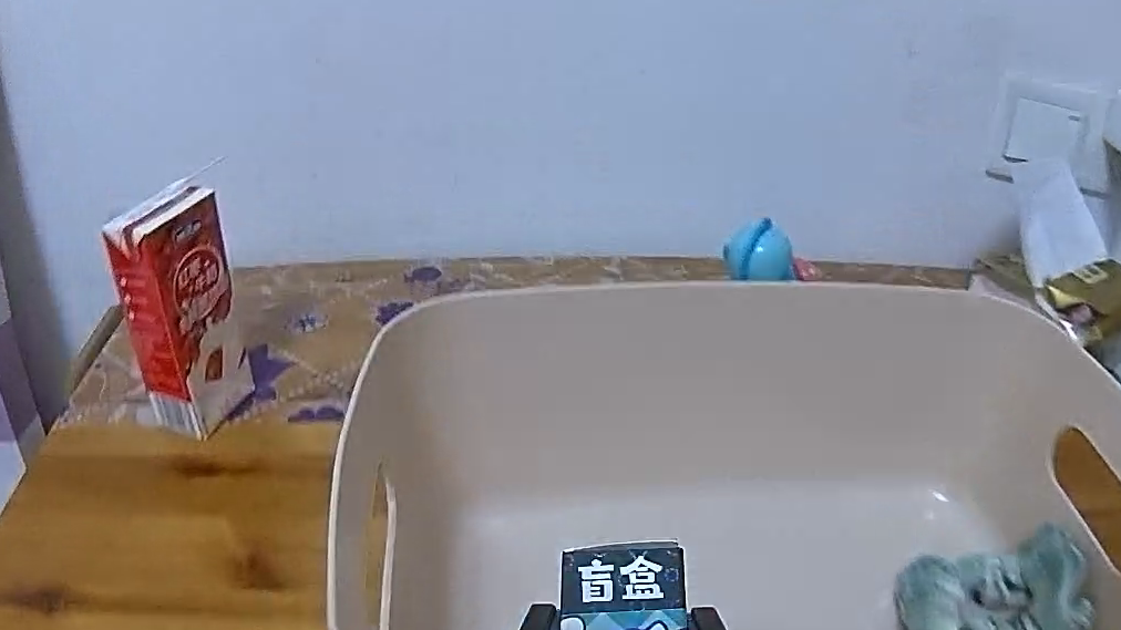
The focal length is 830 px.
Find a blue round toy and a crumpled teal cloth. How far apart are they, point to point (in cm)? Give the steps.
Blue round toy: at (760, 249), depth ≈ 52.3 cm
Crumpled teal cloth: at (995, 606), depth ≈ 32.5 cm
Offset across the image ≈ 20.6 cm
Depth offset = 52.3 - 32.5 = 19.8 cm
Straight-line distance = √(offset across the image² + depth offset²) = √(20.6² + 19.8²) = 28.6 cm
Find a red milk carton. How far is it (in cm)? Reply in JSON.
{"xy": [176, 308], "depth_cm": 37.9}
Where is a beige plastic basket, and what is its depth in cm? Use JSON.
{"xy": [783, 324], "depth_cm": 35.7}
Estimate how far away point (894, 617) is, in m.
0.354
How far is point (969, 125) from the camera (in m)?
0.585
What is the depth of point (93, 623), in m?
0.317
